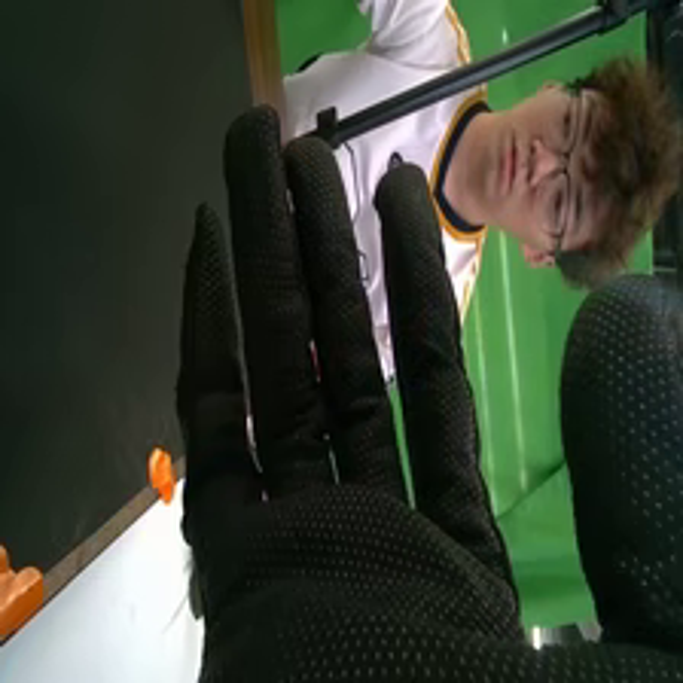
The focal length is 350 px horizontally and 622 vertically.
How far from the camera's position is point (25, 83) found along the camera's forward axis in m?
0.151

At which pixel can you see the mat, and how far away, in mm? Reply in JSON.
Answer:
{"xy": [92, 275], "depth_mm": 175}

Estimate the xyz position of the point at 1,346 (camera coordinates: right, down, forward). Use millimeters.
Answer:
(-134, 2, 134)

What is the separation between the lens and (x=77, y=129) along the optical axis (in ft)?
0.567

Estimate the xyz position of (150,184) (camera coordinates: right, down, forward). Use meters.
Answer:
(-0.125, -0.056, 0.221)

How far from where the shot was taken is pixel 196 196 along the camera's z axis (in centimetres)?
27.1

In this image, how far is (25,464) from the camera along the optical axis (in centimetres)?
13.8

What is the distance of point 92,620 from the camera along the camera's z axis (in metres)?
0.160

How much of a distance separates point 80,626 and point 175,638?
6.4 centimetres

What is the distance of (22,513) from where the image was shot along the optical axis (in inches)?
5.35

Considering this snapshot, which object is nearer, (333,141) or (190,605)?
(190,605)

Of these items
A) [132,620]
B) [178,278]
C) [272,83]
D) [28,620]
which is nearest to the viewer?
[28,620]

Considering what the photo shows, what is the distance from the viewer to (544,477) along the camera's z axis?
1438mm

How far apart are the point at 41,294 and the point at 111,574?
8.2 cm

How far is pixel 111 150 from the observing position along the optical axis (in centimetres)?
19.3

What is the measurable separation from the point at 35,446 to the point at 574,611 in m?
1.850

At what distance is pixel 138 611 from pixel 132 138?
0.155m

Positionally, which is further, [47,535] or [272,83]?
[272,83]
